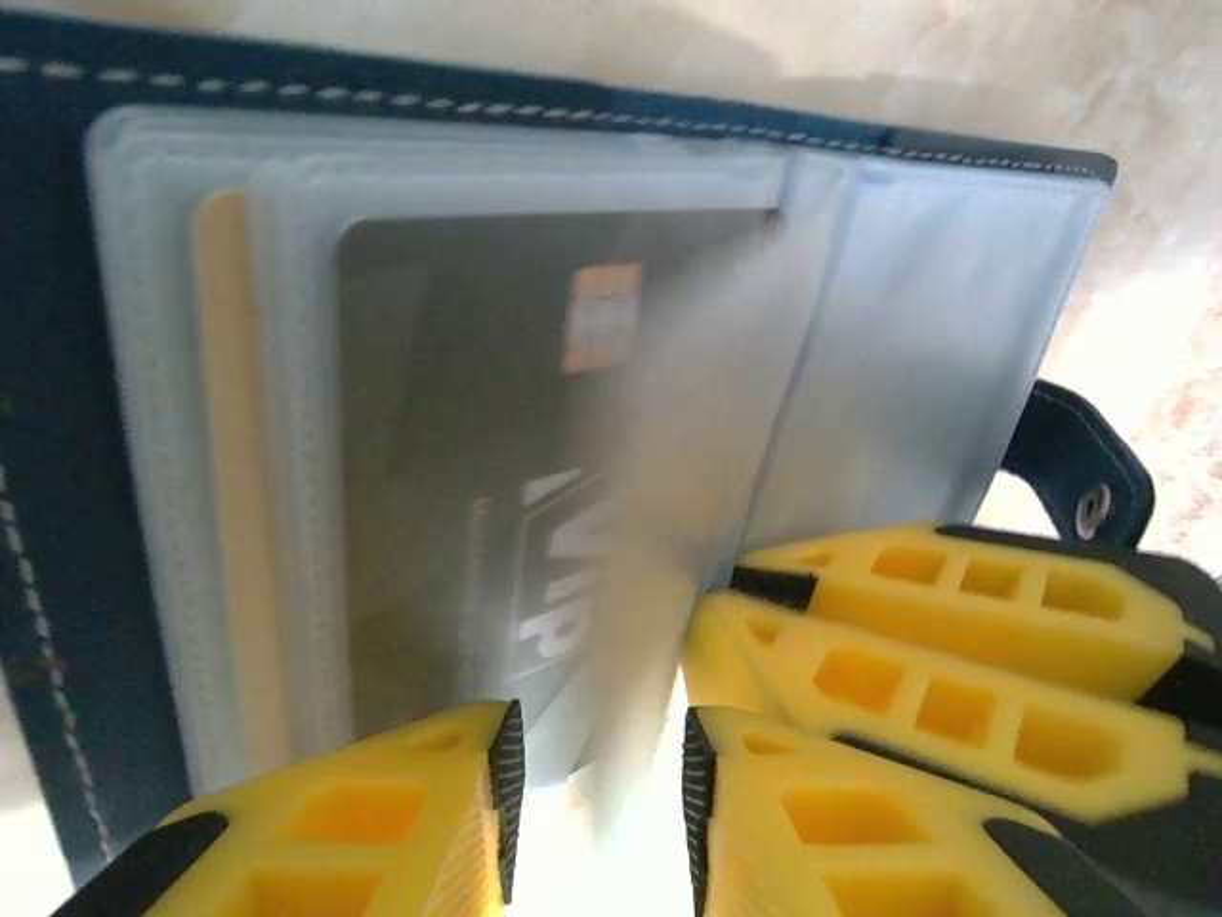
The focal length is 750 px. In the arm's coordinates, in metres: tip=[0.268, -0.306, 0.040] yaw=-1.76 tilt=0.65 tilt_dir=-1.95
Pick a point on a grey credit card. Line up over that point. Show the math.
Grey credit card: at (478, 478)
Spot straight below the gripper: (533, 658)
Offset right in the image ≈ -0.006 m
Offset up in the image ≈ 0.033 m
Image right, in the arm's axes = (cos(yaw), sin(yaw)) = (cos(-1.76), sin(-1.76)) = (-0.188, -0.982)
Image up, in the arm's axes = (-sin(yaw), cos(yaw)) = (0.982, -0.188)
Move = offset right × image right + offset up × image up = -0.006 × (-0.188, -0.982) + 0.033 × (0.982, -0.188) = (0.034, 0.000) m
Target = tip + move = (0.268, -0.306) + (0.034, 0.000) = (0.302, -0.306) m
Length of the move = √(0.034² + 0.000²) = 0.034 m
Already lined up (within 0.02 m)? 0.034 ≥ 0.02, so no
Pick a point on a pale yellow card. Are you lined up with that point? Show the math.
Pale yellow card: at (226, 478)
Spot straight below the gripper: (533, 658)
Offset right in the image ≈ -0.031 m
Offset up in the image ≈ 0.043 m
Image right, in the arm's axes = (cos(yaw), sin(yaw)) = (cos(-1.76), sin(-1.76)) = (-0.188, -0.982)
Image up, in the arm's axes = (-sin(yaw), cos(yaw)) = (0.982, -0.188)
Move = offset right × image right + offset up × image up = -0.031 × (-0.188, -0.982) + 0.043 × (0.982, -0.188) = (0.048, 0.022) m
Target = tip + move = (0.268, -0.306) + (0.048, 0.022) = (0.316, -0.284) m
Length of the move = √(0.048² + 0.022²) = 0.053 m
Lined up (within 0.02 m)? 0.053 ≥ 0.02, so no
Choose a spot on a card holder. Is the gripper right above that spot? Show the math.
Card holder: at (48, 383)
Spot straight below the gripper: (533, 658)
Offset right in the image ≈ -0.040 m
Offset up in the image ≈ 0.054 m
Image right, in the arm's axes = (cos(yaw), sin(yaw)) = (cos(-1.76), sin(-1.76)) = (-0.188, -0.982)
Image up, in the arm's axes = (-sin(yaw), cos(yaw)) = (0.982, -0.188)
Move = offset right × image right + offset up × image up = -0.040 × (-0.188, -0.982) + 0.054 × (0.982, -0.188) = (0.061, 0.029) m
Target = tip + move = (0.268, -0.306) + (0.061, 0.029) = (0.329, -0.277) m
Length of the move = √(0.061² + 0.029²) = 0.068 m
Lined up (within 0.02 m)? 0.068 ≥ 0.02, so no
